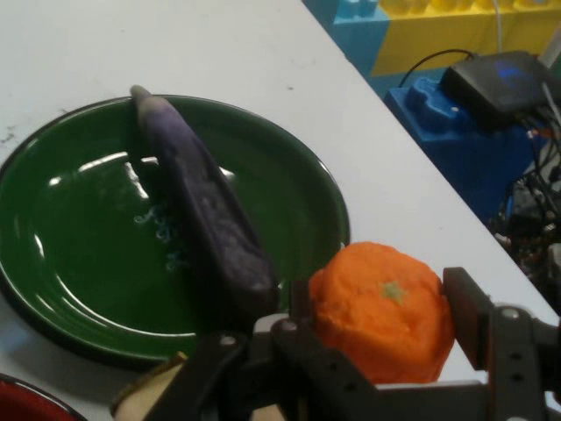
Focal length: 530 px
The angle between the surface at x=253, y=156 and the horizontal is 38°.
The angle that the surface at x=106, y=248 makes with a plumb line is 88°.
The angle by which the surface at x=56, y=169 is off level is 50°.
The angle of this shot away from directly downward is 44°.
